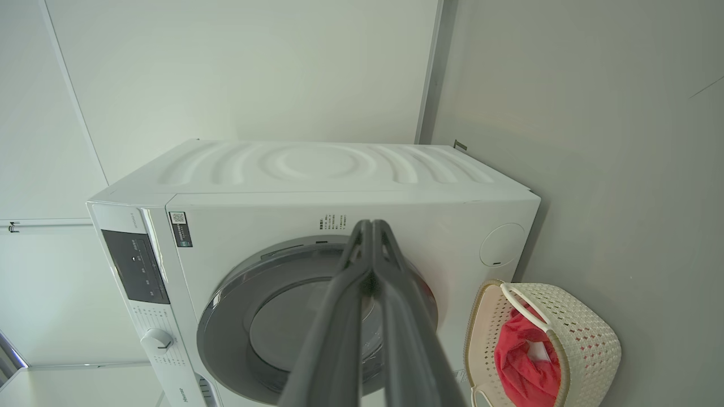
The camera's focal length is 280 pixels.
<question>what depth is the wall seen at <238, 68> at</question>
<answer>61.0 cm</answer>
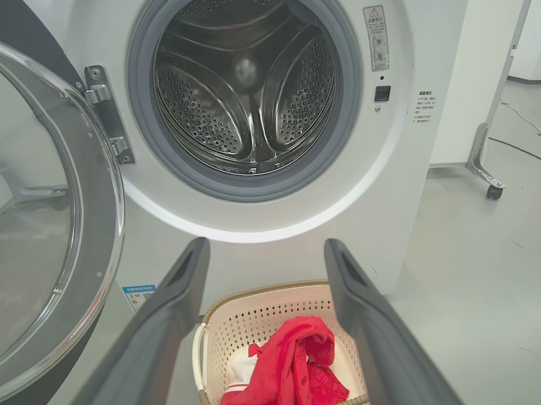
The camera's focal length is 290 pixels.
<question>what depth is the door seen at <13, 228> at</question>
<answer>25.6 cm</answer>
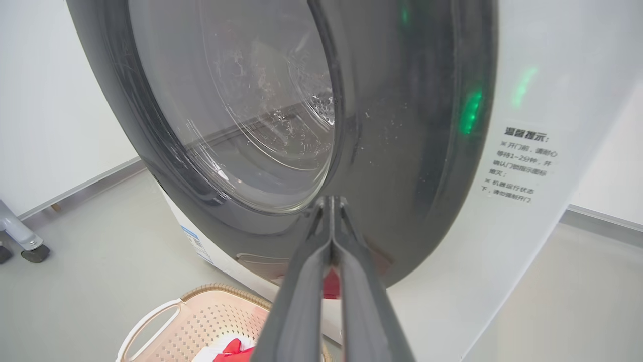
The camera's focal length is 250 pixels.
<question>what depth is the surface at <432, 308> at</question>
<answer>22.4 cm</answer>
